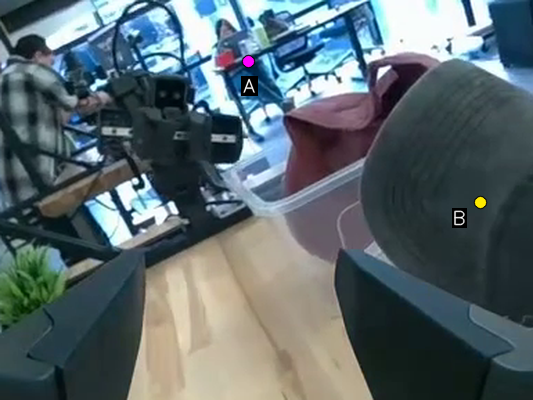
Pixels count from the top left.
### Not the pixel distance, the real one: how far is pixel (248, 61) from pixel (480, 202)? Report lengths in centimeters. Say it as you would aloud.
four hundred forty-three centimetres

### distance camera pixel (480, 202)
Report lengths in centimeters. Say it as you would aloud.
twenty-five centimetres

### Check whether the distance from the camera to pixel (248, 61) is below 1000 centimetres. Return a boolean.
true

